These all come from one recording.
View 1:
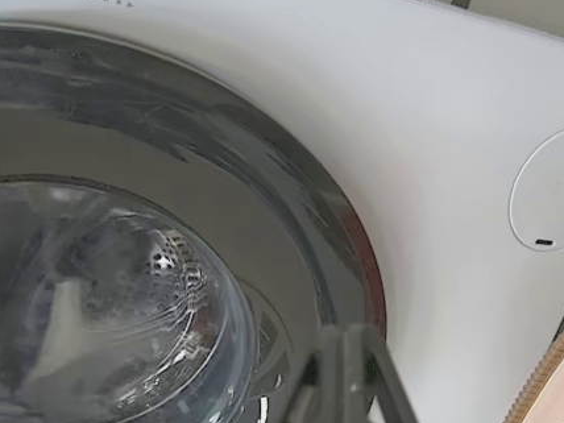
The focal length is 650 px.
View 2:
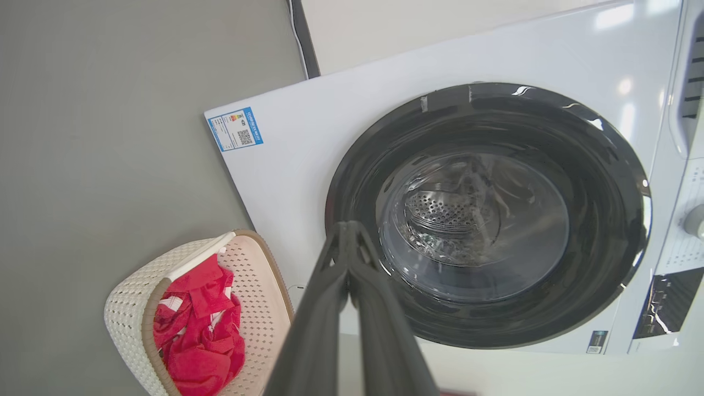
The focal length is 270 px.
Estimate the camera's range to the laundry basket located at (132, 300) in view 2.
The distance between the lens and the laundry basket located at (132, 300) in view 2 is 31.4 centimeters.
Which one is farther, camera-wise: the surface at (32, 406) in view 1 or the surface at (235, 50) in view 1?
Of the surface at (32, 406) in view 1 and the surface at (235, 50) in view 1, the more remote from the camera is the surface at (32, 406) in view 1.
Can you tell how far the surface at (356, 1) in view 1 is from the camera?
Looking through the camera, the surface at (356, 1) in view 1 is about 40.5 centimeters away.
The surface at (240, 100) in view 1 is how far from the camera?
The camera is separated from the surface at (240, 100) in view 1 by 39.0 centimeters.
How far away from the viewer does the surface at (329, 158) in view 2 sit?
As far as I can tell, the surface at (329, 158) in view 2 is 46.2 centimeters from the camera.
